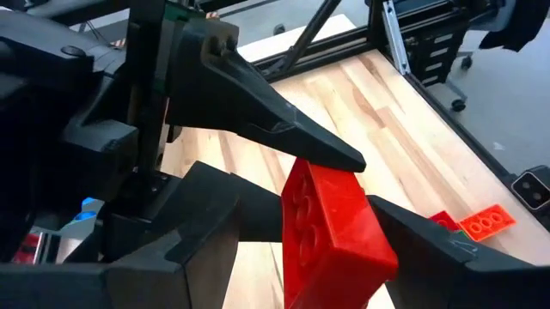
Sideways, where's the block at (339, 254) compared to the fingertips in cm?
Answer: Right by 0.4cm
